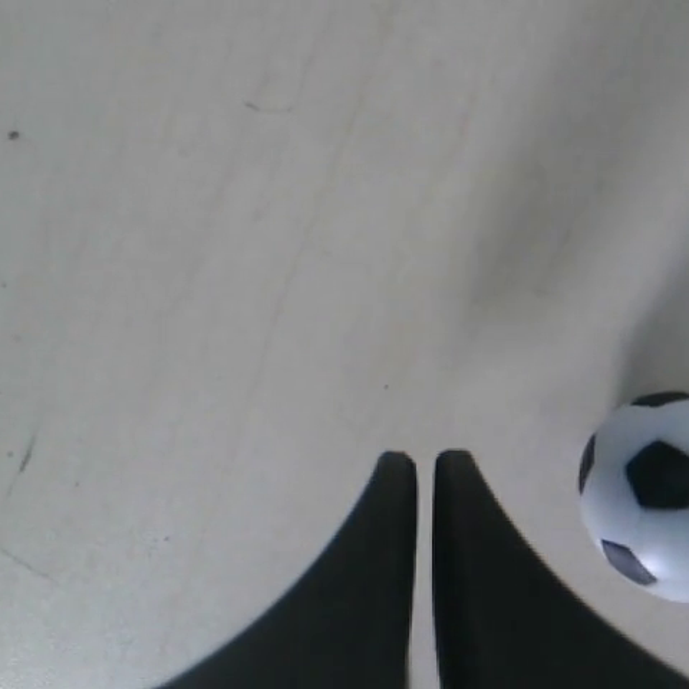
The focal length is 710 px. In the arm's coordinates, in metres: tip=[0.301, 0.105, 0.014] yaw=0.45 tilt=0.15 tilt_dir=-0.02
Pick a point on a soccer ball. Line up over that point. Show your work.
Soccer ball: pixel (683, 494)
Spot straight below the gripper: (418, 444)
Error right in the picture ≈ 0.037 m
Error up in the picture ≈ 0.009 m (measured parallel to the ground, though from here the point appears below the landing spot)
Picture right, in the arm's axes = (cos(yaw), sin(yaw)) = (cos(0.45), sin(0.45)) = (0.900, 0.435)
Picture up, in the arm's axes = (-sin(yaw), cos(yaw)) = (-0.435, 0.900)
Move = error right · picture right + error up · picture up = 0.037 · (0.900, 0.435) + 0.009 · (-0.435, 0.900) = (0.029, 0.024) m
Goal = tip + move = (0.301, 0.105) + (0.029, 0.024) = (0.330, 0.129) m
Length of the move = √(0.029² + 0.024²) = 0.038 m
Lined up before moving (within 0.02 m)? 0.038 ≥ 0.02, so no
